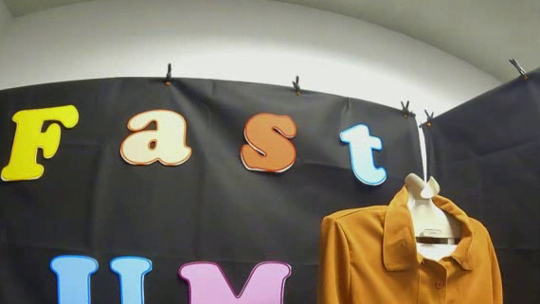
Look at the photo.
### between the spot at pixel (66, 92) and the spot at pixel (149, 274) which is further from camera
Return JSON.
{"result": "spot at pixel (66, 92)"}

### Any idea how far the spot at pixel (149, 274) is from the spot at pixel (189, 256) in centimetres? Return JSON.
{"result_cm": 14}

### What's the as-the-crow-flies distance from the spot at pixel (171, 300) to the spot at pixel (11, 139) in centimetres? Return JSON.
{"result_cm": 90}

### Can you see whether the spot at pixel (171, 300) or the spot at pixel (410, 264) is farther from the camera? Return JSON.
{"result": "spot at pixel (171, 300)"}

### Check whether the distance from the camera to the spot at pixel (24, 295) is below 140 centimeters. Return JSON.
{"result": true}

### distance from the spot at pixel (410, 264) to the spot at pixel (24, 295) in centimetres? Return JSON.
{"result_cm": 107}

